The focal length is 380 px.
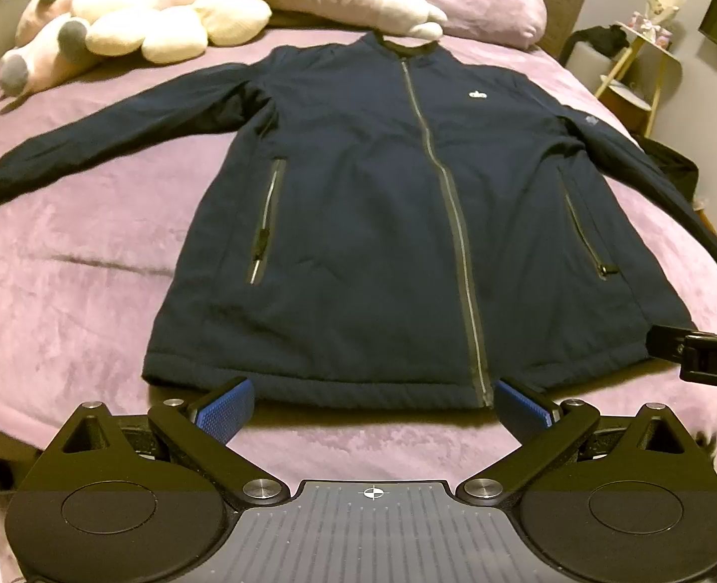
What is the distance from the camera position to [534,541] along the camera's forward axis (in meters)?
0.045

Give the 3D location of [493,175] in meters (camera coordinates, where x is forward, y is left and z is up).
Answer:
(0.366, -0.142, 0.123)

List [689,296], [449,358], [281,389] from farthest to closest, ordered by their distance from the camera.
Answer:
[689,296]
[449,358]
[281,389]

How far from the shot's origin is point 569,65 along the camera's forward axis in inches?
76.51

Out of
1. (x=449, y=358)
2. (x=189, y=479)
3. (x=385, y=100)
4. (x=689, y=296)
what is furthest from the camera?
(x=385, y=100)

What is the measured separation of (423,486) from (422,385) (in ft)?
0.674

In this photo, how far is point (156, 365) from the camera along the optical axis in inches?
9.09

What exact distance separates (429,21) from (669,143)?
1.862m

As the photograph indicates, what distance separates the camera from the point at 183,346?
24.0 cm

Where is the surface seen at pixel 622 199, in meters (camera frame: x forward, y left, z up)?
(0.439, -0.386, 0.135)

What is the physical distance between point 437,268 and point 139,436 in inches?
10.48

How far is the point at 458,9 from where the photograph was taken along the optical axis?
2.532 ft

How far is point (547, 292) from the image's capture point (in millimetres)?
303

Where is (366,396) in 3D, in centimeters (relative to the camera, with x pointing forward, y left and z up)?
(25.3, -0.5, -7.2)

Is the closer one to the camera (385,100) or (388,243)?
(388,243)

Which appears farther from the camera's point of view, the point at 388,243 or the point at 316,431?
the point at 388,243

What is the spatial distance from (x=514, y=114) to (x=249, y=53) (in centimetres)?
52.5

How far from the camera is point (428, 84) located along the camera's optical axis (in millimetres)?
554

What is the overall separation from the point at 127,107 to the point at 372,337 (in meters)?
0.500

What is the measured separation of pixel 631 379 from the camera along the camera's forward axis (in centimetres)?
29.1

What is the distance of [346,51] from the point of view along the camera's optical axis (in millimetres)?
558

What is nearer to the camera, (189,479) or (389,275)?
(189,479)

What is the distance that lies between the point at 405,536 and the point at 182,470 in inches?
1.73
